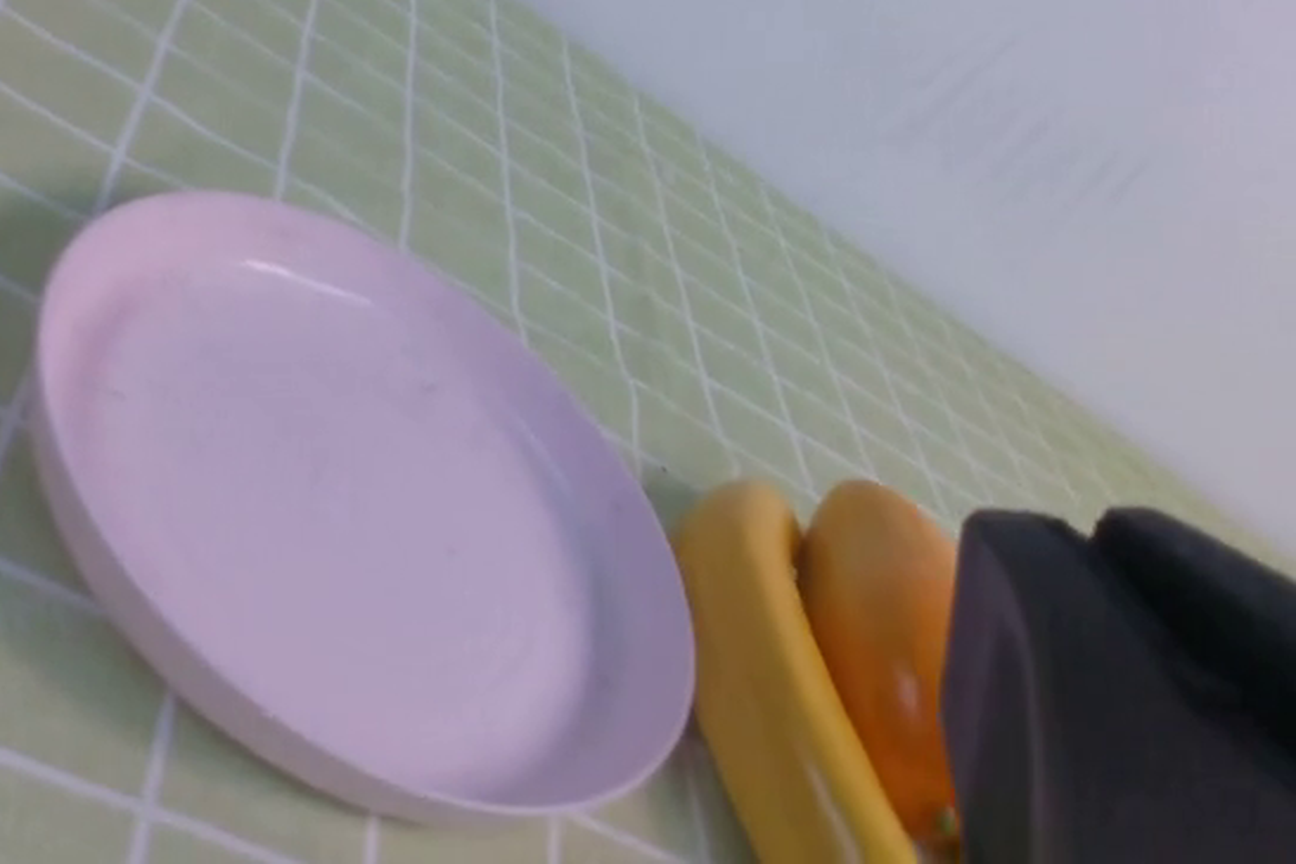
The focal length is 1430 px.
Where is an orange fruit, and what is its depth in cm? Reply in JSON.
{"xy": [875, 637], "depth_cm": 37.4}
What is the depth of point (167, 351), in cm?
34.9
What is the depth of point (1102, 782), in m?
0.071
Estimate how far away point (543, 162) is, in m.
0.613
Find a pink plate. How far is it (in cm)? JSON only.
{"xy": [337, 495], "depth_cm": 35.4}
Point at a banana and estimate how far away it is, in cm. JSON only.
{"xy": [764, 678], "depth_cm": 35.6}
